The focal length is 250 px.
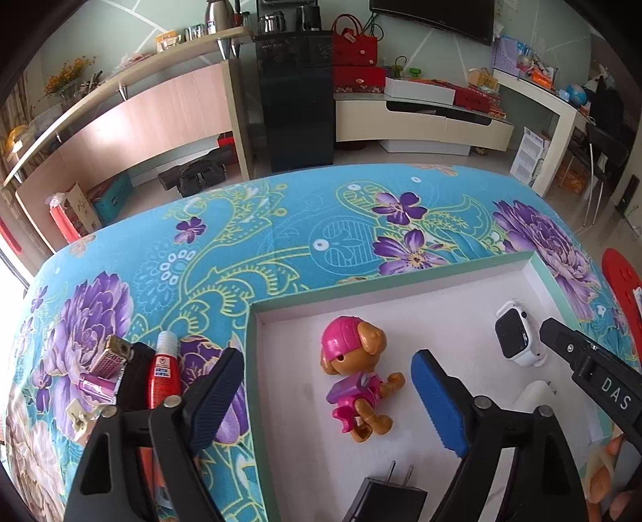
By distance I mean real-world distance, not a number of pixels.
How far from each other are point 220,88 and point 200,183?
497mm

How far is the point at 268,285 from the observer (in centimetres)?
21.5

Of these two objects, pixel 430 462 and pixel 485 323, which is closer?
pixel 430 462

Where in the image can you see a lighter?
[112, 355]

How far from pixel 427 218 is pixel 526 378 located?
7.88 inches

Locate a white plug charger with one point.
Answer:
(533, 395)

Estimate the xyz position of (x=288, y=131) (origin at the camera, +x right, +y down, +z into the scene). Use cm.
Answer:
(-17.4, -70.5, 97.7)

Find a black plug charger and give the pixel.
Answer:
(384,498)

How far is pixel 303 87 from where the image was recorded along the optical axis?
814 millimetres

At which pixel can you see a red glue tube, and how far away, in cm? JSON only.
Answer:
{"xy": [163, 374], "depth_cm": 15.2}

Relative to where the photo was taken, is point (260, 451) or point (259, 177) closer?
point (260, 451)

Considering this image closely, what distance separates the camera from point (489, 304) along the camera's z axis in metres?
0.19

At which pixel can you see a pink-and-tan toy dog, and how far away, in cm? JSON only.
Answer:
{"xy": [356, 382], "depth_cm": 12.7}

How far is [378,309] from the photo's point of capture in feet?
0.64

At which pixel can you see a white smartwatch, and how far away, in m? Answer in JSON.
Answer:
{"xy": [515, 333], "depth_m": 0.151}

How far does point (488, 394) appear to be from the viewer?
0.15m

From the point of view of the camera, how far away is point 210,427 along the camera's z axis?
6.7 cm

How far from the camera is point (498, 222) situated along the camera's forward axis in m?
0.26

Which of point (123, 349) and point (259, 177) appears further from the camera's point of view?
point (259, 177)

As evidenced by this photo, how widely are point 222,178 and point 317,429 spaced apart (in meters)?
1.19

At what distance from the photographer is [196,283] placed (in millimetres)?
215

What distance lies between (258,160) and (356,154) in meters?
0.55

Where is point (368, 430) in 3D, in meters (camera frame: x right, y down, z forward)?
(0.026, 0.089, 0.128)
